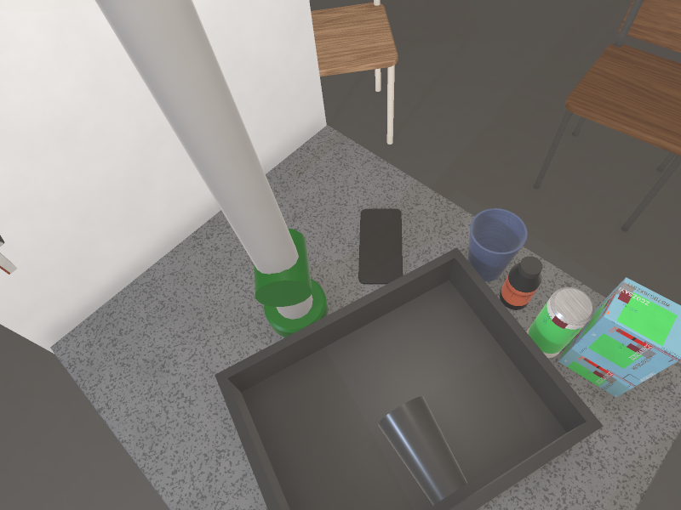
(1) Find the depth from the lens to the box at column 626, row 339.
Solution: 0.545 m or so.
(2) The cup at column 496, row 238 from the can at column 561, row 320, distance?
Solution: Close to 0.201 m.
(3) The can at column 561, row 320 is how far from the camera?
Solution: I'd say 0.581 m.
